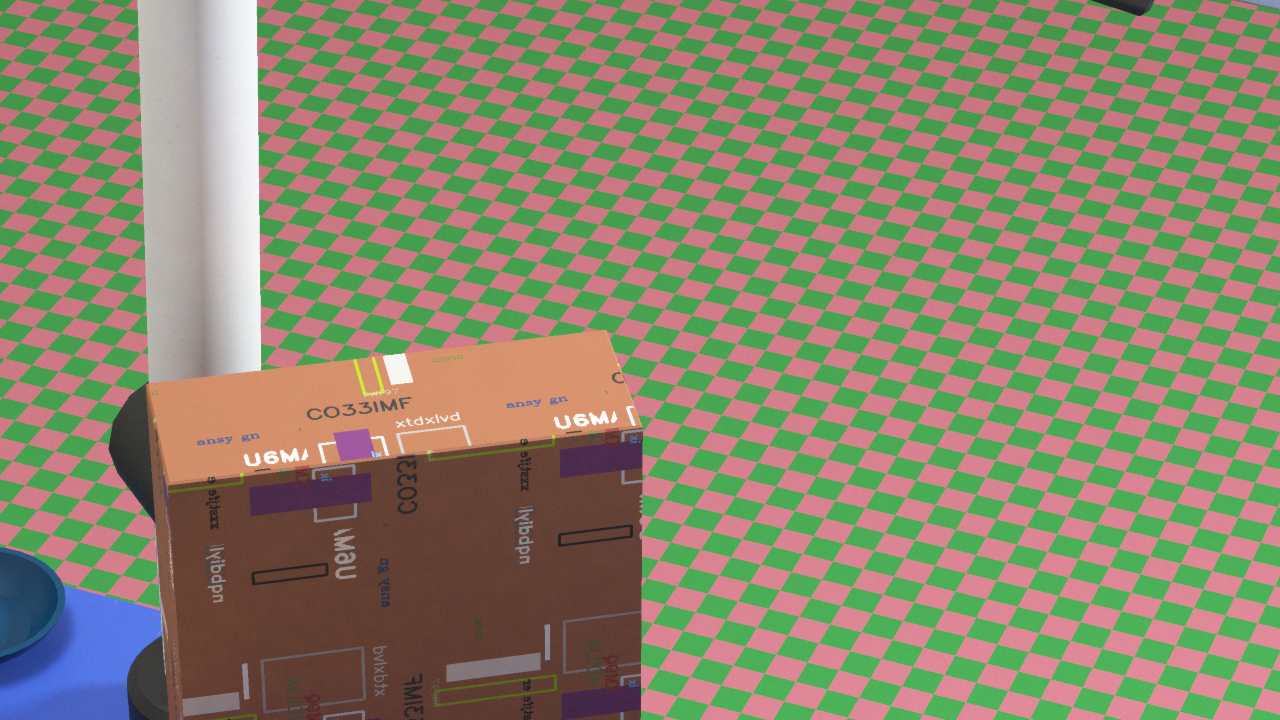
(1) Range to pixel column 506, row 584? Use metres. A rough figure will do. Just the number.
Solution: 1.6
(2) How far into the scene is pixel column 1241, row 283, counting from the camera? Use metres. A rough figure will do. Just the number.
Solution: 3.2
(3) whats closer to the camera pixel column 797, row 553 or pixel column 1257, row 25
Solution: pixel column 797, row 553
